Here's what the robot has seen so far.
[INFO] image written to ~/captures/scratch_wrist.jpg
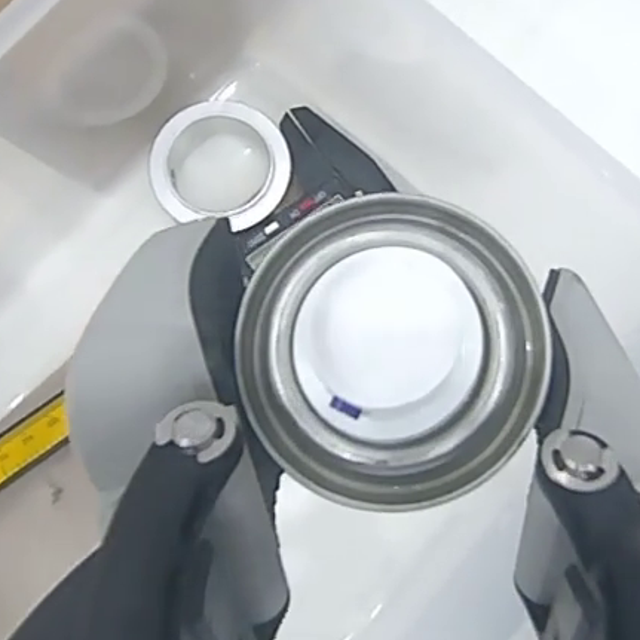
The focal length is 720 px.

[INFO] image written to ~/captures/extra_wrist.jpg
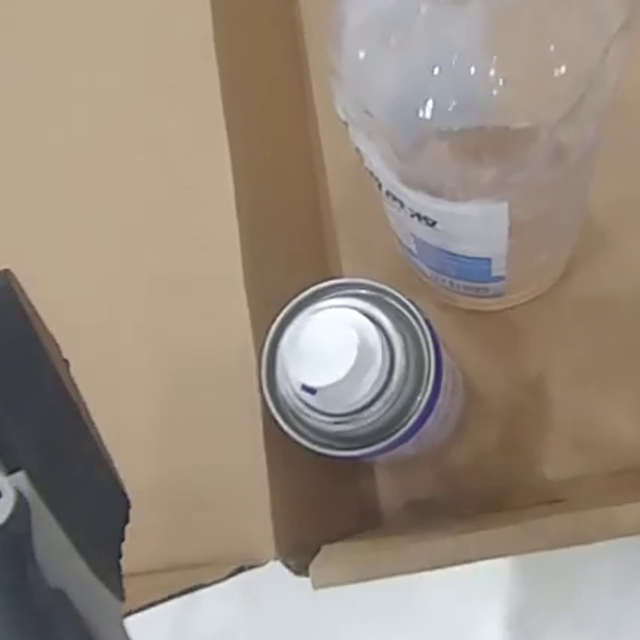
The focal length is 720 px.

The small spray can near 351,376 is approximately 4 cm in width.
